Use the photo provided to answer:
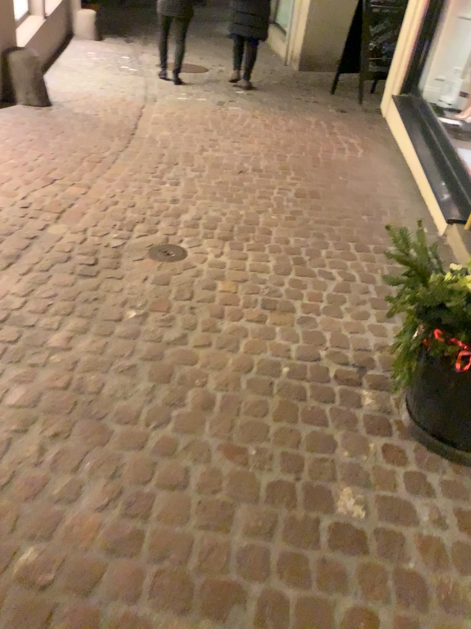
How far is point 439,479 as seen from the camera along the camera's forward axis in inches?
62.3

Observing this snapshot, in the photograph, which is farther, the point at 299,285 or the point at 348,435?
the point at 299,285

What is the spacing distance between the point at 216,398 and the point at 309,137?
3.68 m

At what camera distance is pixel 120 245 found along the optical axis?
268 centimetres

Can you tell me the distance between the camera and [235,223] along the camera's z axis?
305 centimetres

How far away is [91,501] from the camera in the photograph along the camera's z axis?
54.4 inches

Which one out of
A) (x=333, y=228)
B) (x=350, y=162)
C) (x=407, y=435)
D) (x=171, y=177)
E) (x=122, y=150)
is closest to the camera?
(x=407, y=435)

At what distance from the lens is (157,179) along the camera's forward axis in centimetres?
356

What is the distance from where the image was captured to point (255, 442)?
162 centimetres

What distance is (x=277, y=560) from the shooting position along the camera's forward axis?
130cm

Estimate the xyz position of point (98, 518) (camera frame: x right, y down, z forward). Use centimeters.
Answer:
(-35, 54, 134)

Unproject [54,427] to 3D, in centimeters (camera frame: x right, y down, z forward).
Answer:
(-55, 37, 159)

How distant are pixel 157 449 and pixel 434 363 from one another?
0.87 meters

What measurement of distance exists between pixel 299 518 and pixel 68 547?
60 cm

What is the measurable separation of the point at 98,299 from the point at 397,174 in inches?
114

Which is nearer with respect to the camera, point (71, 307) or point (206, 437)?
point (206, 437)

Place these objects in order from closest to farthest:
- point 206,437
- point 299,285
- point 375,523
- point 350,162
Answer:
point 375,523, point 206,437, point 299,285, point 350,162

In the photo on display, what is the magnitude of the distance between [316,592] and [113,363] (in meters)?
1.02

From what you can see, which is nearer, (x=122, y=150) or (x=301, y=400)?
(x=301, y=400)

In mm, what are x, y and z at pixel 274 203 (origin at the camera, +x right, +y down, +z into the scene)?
(261, -672, 3363)

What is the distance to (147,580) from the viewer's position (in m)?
1.22

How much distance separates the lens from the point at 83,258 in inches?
99.3

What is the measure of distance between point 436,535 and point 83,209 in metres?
2.45
